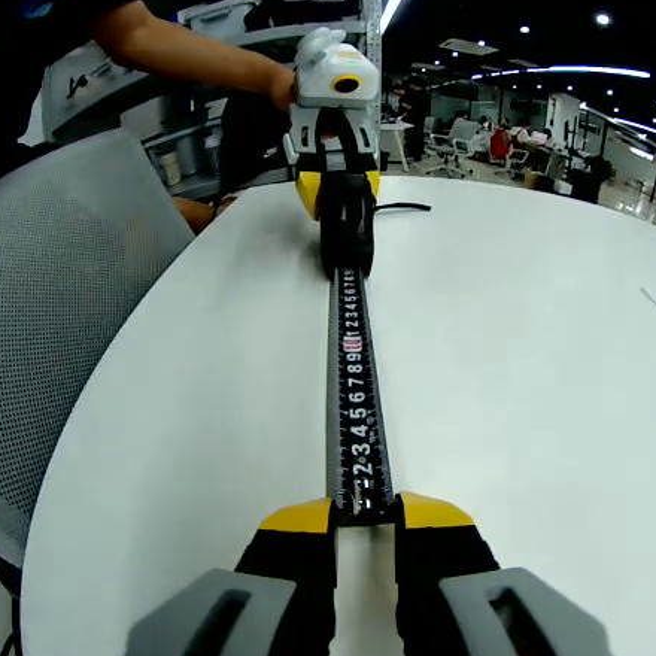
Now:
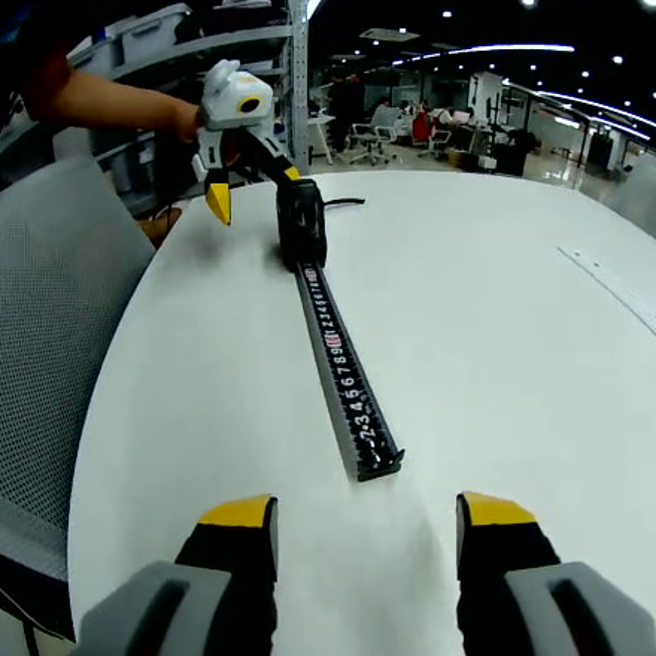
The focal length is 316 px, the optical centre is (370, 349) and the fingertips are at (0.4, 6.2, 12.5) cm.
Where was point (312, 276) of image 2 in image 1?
[349, 277]
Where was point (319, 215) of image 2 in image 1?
[367, 212]
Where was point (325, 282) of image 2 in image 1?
[362, 283]
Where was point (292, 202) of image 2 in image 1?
[335, 192]
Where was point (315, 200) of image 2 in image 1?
[362, 194]
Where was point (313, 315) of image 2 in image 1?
[337, 314]
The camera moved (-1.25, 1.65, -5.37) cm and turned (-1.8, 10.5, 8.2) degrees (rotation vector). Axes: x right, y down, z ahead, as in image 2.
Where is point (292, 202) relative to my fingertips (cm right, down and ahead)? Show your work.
Match in image 1: (335, 192)
Lens distortion: too large to triangulate
Estimated depth: about 27.3 cm
Right of the camera: about -7.4 cm
Down from the camera: about -14.2 cm
From the fingertips = (right, down, depth) - fingertips = (-7.4, -14.2, 27.3) - (0.4, 6.2, 12.5) = (-7.8, -20.4, 14.8) cm
Would closing now pinch that exact spot? no
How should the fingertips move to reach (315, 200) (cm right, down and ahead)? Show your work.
Match in image 1: (362, 194)
Lens distortion: too large to triangulate
Estimated depth: about 27.8 cm
Right of the camera: about -5.3 cm
Down from the camera: about -14.4 cm
From the fingertips = (right, down, depth) - fingertips = (-5.3, -14.4, 27.8) - (0.4, 6.2, 12.5) = (-5.7, -20.6, 15.3) cm
Would closing now pinch that exact spot? no
